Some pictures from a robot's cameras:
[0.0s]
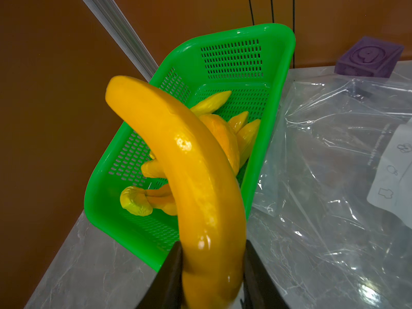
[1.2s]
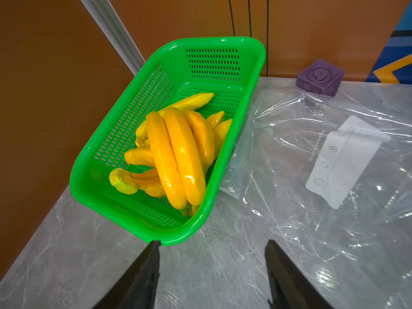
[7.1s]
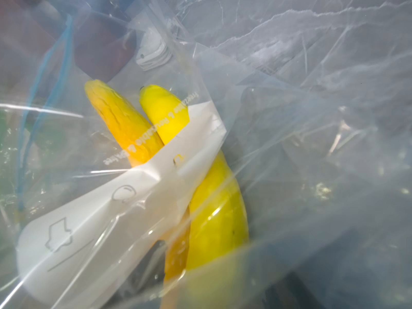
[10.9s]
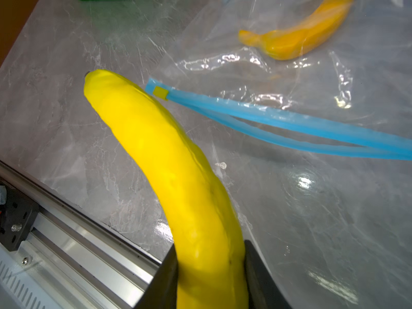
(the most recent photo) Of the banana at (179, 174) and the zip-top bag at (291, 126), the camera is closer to the banana.
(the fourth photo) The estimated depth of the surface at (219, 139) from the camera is 217 mm.
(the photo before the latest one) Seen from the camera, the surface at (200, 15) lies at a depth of 212 mm.
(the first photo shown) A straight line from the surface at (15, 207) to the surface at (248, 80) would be 538 mm long.
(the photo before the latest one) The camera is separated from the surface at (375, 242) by 80 mm.
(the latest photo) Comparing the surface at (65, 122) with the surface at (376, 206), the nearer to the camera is the surface at (376, 206).
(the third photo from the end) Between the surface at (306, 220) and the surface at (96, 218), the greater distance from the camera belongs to the surface at (96, 218).
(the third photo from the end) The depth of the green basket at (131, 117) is 388 mm.
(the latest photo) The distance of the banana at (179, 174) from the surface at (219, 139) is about 142 mm.
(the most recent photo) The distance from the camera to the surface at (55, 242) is 266 mm.
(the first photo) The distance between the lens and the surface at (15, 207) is 361 mm.
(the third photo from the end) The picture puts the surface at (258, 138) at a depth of 342 mm.
